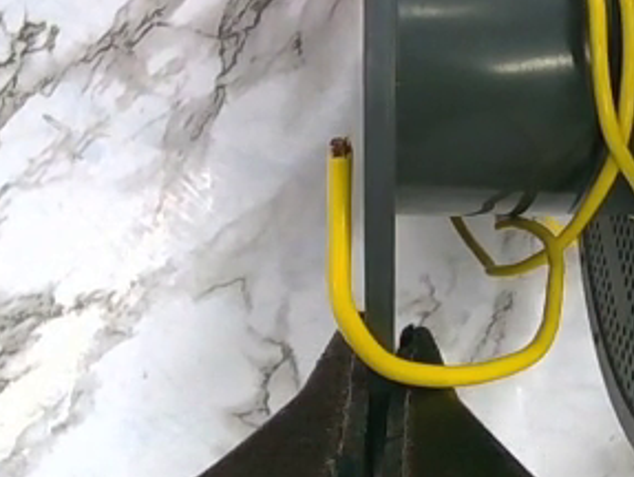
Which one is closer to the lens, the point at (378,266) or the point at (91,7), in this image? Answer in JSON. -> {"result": "point at (378,266)"}
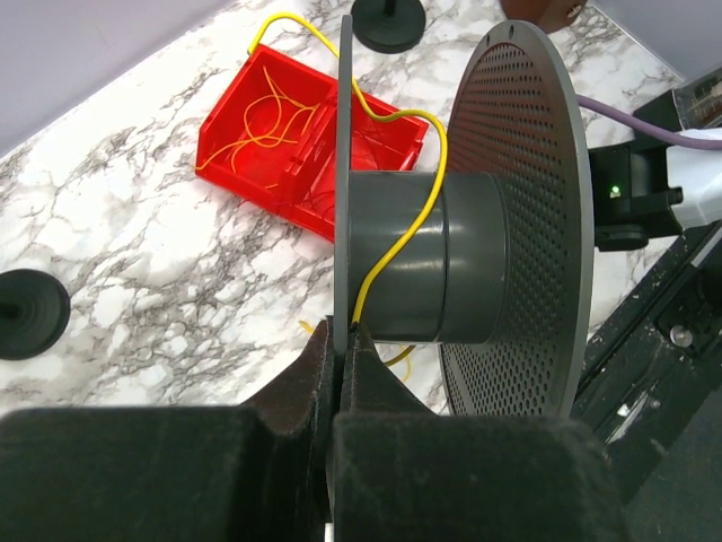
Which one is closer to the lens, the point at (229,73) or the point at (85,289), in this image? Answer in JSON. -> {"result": "point at (85,289)"}
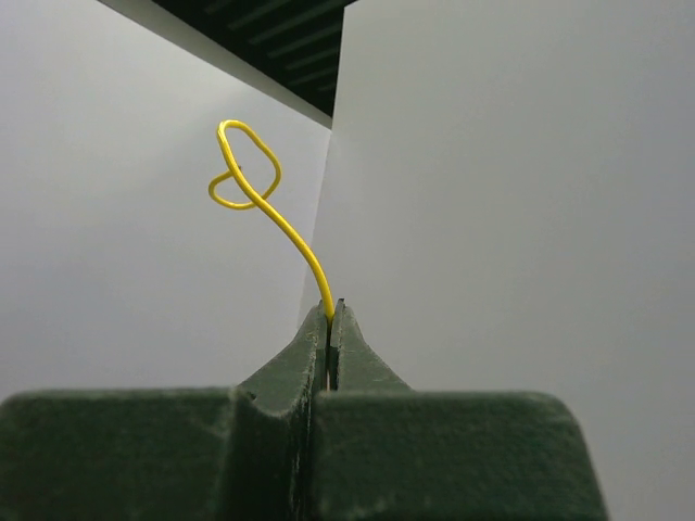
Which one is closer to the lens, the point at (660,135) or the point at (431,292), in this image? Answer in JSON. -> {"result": "point at (660,135)"}
